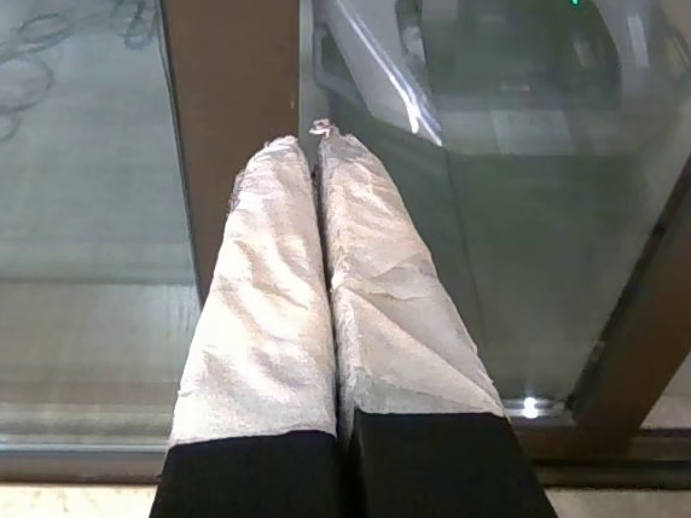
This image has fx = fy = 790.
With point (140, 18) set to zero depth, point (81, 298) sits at 0.253m.
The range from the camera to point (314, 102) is 0.578m.
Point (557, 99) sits 0.609m from the camera.
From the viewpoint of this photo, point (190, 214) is 0.605m away.
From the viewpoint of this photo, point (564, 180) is 0.682m away.
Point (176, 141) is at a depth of 0.536m.
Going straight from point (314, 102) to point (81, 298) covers 0.325m.
